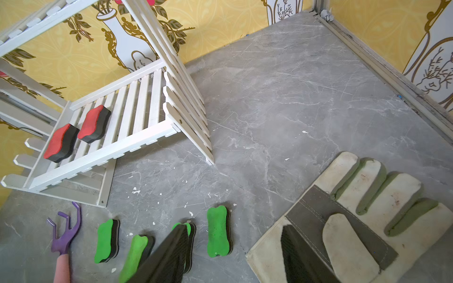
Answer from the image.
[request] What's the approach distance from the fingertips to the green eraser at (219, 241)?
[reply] For the fingertips to be even with the green eraser at (219, 241), the arm must advance 10.2 cm.
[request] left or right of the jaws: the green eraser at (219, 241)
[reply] To bring the tool in line with the green eraser at (219, 241), nudge it left.
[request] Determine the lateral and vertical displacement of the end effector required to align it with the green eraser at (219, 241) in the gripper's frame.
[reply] In the gripper frame, pointing the fingers straight at the green eraser at (219, 241) calls for a shift of 2.1 cm to the left and 16.1 cm down.
